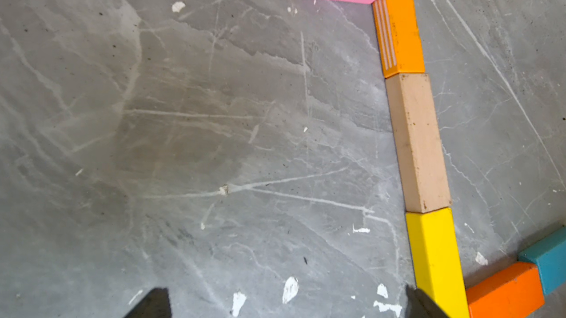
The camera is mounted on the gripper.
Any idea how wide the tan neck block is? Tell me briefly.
Approximately 3 centimetres.
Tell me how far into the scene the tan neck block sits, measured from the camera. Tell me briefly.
20 centimetres or so.
